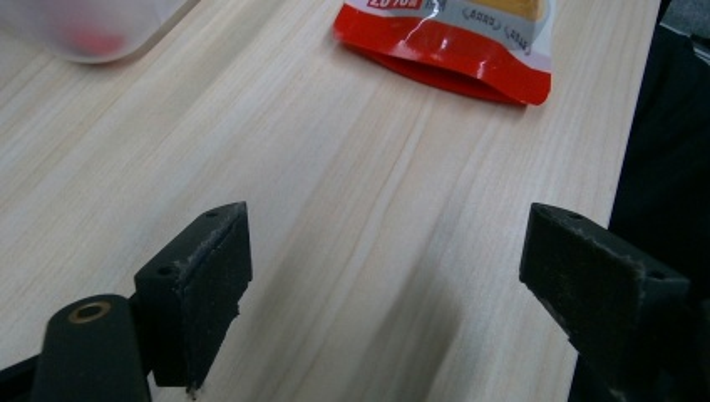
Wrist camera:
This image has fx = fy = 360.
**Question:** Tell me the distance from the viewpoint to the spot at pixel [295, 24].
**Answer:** ~15.9 centimeters

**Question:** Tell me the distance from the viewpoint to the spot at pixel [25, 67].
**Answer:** ~13.7 centimeters

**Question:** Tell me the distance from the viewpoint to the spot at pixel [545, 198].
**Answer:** ~14.2 centimeters

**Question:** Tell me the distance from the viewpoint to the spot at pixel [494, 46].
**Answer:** ~14.7 centimeters

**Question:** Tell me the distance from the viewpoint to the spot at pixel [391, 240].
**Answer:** ~13.0 centimeters

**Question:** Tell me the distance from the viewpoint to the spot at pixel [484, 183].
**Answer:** ~14.2 centimeters

